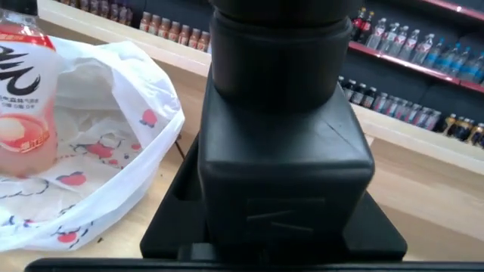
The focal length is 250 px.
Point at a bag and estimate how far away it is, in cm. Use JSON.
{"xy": [101, 87], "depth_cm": 40.0}
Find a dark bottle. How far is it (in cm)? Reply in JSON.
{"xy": [365, 32], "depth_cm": 170.1}
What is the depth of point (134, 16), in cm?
181.8
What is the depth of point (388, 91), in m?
1.771
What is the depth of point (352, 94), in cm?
166.7
